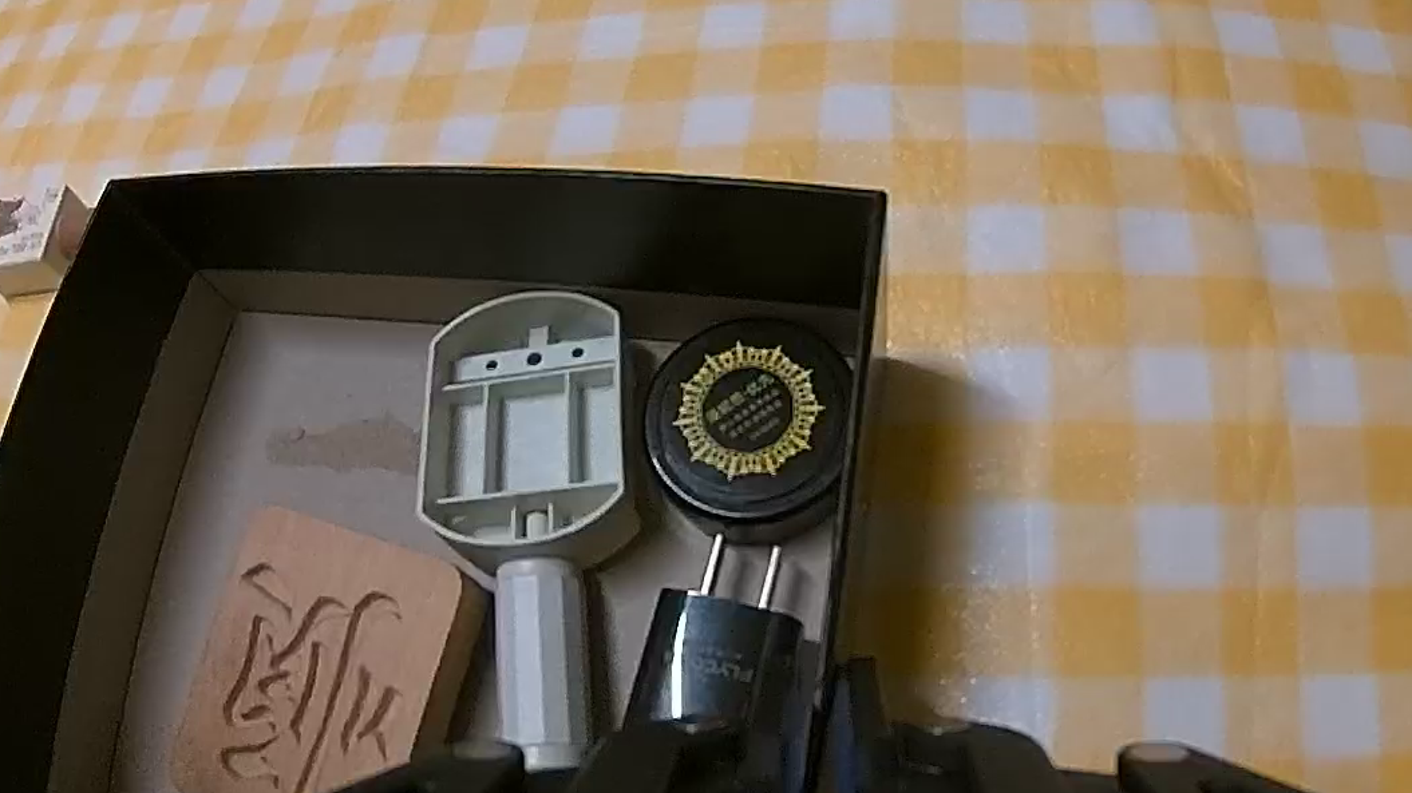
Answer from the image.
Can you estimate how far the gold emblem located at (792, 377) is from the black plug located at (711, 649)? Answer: 6.4 centimeters
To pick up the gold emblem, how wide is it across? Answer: 3.1 centimeters
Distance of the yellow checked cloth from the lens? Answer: 23.1 centimeters
